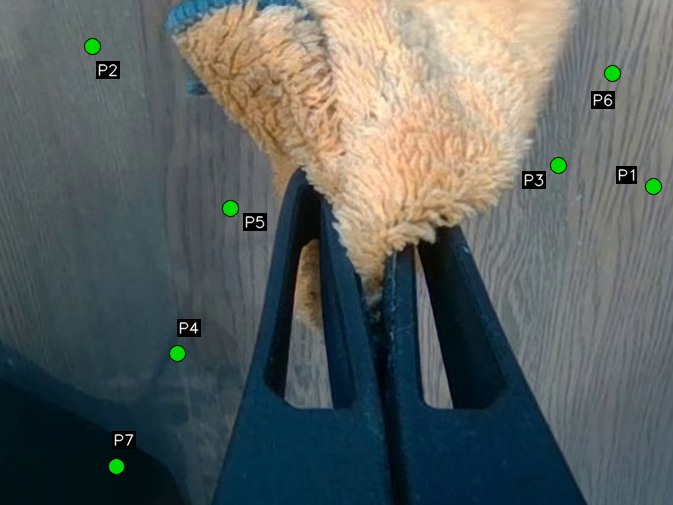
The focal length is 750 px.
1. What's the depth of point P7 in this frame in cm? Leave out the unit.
52.8
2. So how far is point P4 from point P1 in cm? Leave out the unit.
32.7
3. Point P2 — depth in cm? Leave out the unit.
40.6
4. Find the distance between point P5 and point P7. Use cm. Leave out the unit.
21.0
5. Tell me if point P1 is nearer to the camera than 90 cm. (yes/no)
yes
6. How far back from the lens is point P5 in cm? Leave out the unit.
46.0
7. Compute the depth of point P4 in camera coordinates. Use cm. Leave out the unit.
52.0
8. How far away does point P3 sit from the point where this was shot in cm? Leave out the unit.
44.2
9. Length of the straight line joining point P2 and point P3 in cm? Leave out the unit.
27.7
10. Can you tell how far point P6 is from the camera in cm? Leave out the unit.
41.2
